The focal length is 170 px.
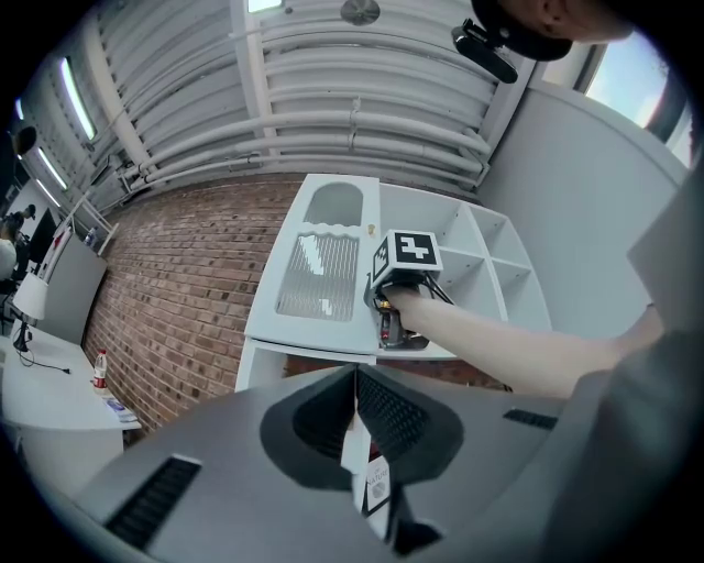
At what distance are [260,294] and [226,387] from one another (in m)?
0.520

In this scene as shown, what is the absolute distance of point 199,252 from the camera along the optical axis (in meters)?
0.789

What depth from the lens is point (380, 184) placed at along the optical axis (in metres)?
0.623

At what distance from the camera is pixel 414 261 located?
0.195m

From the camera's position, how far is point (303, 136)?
909 mm

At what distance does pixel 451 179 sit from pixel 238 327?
5.988 feet

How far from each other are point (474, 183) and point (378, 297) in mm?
1449

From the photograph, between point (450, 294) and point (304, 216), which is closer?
point (304, 216)

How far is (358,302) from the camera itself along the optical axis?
36.9 centimetres

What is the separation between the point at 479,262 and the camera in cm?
50.8

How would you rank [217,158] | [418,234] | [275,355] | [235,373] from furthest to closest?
1. [217,158]
2. [235,373]
3. [275,355]
4. [418,234]

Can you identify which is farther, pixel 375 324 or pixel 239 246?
pixel 239 246

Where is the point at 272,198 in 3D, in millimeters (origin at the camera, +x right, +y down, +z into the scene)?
(-553, -567, 1007)

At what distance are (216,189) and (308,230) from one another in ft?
4.548

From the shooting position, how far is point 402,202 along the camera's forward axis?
67.9cm

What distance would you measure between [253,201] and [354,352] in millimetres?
1188

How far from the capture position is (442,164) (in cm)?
102.5

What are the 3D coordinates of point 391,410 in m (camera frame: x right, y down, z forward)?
(0.020, 0.067, 0.072)

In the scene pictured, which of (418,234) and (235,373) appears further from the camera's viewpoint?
(235,373)

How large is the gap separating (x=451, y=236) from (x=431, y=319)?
67.5cm

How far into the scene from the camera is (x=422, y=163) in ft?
3.452

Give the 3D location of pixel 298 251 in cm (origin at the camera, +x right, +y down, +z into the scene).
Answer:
(-14.7, -8.1, 43.4)

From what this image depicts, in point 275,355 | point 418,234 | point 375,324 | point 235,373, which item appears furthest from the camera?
point 235,373
